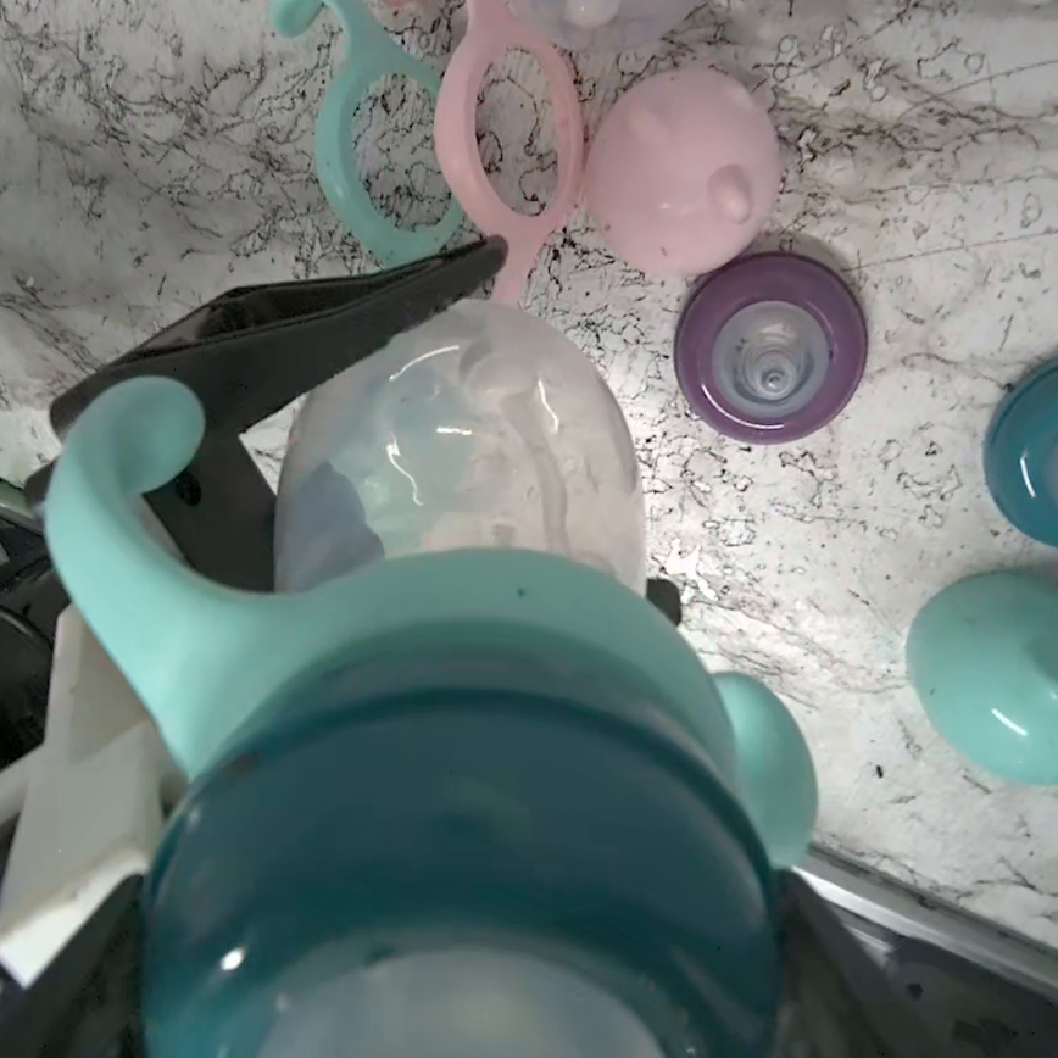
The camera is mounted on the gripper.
Estimate how far from the lens the pink cap at 681,156 is. Use inches.
10.2 in

Give your best guess for how wide the pink cap at 681,156 is. Use inches.
2.3 in

